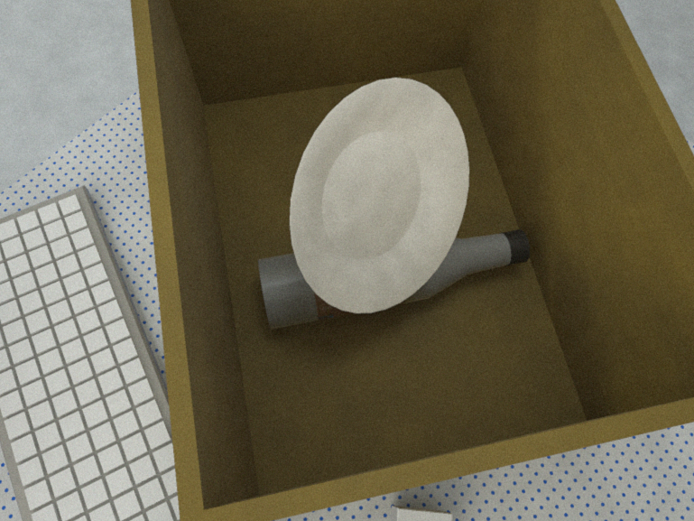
How much distance separates the camera from the keyboard at (74, 377)?
Answer:
Looks like 45.3cm.
What distance is there between the plate at (379, 195) and pixel (402, 348)?
Answer:
It's about 14.6cm.
Say how far the keyboard at (74, 377) is from pixel (11, 180).
Answer:
I'd say 97.5cm.
what is distance between pixel (106, 29) and pixel (205, 139)
Answer:
About 109.0cm.
What's the camera's distance to the plate at (379, 195)?
Answer:
Roughly 41.5cm.
depth of pixel (518, 129)
Answer:
Around 49.6cm.
Determine whether pixel (402, 348) is positioned at a distance of less than 29cm from the camera. True or false?
Answer:
false
